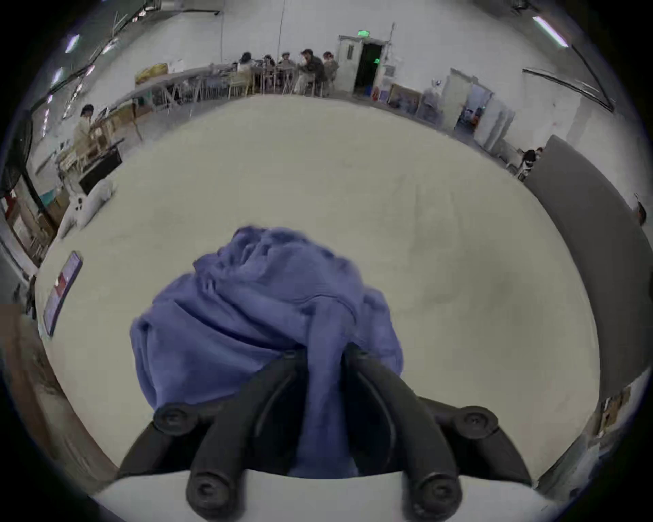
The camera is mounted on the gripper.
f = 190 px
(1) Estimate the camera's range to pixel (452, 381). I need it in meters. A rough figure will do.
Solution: 0.15 meters.
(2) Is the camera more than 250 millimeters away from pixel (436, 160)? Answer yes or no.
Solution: Yes.
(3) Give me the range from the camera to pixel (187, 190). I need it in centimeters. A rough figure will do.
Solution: 25 centimeters.
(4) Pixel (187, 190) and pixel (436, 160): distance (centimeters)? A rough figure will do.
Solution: 62 centimeters.
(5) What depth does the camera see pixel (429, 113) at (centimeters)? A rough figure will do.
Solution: 408 centimeters.
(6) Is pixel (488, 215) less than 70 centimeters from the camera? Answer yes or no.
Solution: Yes.
